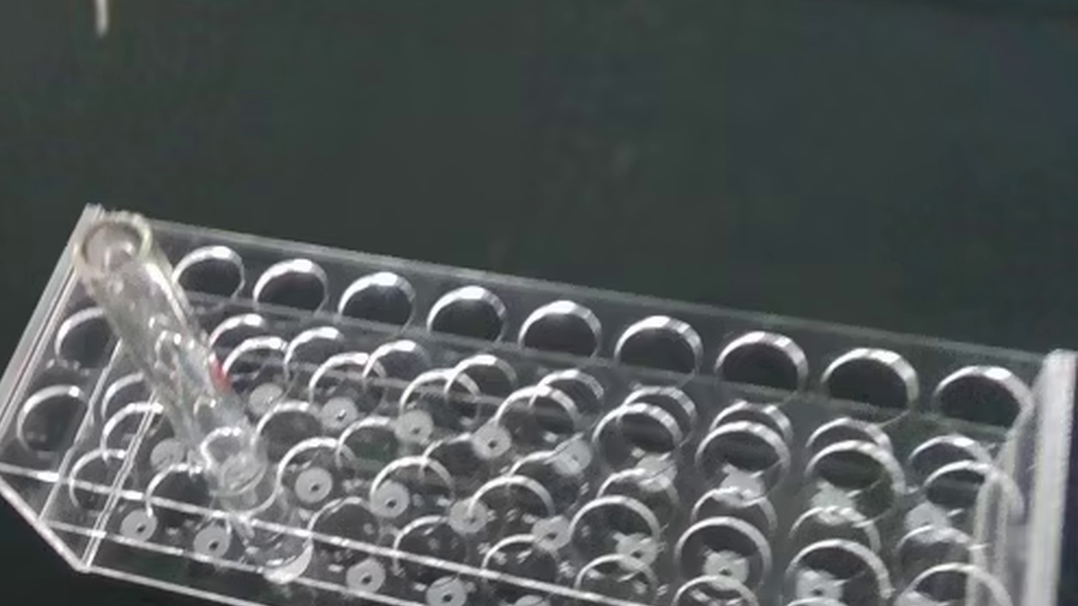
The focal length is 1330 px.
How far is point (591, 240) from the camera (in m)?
0.423
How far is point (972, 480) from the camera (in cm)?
34.7
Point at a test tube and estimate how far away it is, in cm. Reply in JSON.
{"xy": [123, 269], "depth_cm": 25.8}
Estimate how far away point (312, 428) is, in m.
0.400
